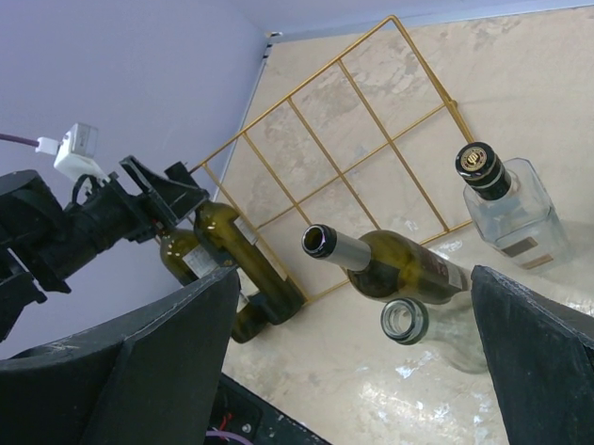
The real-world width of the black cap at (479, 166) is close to 2.6 cm.
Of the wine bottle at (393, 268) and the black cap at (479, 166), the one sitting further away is the wine bottle.
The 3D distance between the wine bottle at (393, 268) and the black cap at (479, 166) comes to 14.5 cm.
